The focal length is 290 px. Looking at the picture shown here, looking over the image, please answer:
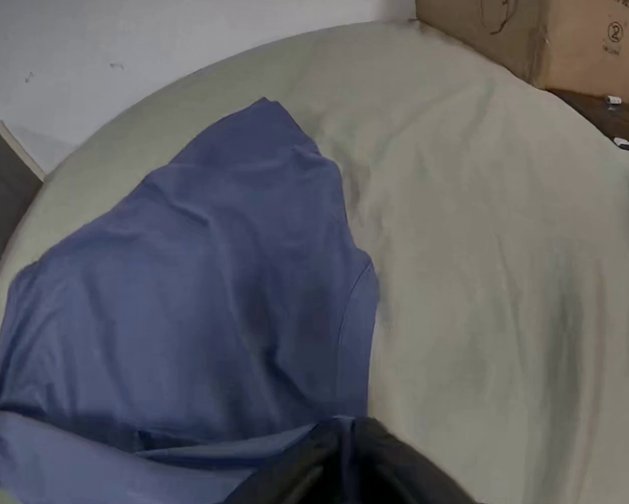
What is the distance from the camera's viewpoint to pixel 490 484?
0.090m

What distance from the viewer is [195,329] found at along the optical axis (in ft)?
0.657

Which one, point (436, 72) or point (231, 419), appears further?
point (436, 72)

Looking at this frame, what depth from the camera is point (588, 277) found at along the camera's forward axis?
0.449 ft

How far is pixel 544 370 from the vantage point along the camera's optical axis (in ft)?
0.376

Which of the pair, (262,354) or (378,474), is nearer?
(378,474)

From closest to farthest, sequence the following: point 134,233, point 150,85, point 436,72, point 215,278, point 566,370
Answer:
point 566,370 → point 215,278 → point 134,233 → point 436,72 → point 150,85

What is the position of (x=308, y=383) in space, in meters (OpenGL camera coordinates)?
(-0.005, -0.076, -0.156)

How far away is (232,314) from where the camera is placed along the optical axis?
19.6cm

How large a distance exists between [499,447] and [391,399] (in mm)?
65

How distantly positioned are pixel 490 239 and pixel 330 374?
139 millimetres

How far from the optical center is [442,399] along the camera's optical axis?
0.123 metres

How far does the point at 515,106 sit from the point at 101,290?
511 mm

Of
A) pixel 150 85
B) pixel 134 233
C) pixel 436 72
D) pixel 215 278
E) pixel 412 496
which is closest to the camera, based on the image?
pixel 412 496

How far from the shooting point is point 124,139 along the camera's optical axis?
0.542 m

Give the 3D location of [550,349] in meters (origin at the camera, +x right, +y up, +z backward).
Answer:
(0.136, -0.051, -0.120)

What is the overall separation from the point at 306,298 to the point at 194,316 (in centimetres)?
9.1

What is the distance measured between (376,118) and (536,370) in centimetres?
27.5

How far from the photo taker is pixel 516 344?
12.8 cm

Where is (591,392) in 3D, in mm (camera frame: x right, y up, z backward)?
(159, -73, -97)

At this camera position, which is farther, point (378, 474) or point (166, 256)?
point (166, 256)

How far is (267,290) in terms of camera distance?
20.1 centimetres

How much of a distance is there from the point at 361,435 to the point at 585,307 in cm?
17.0
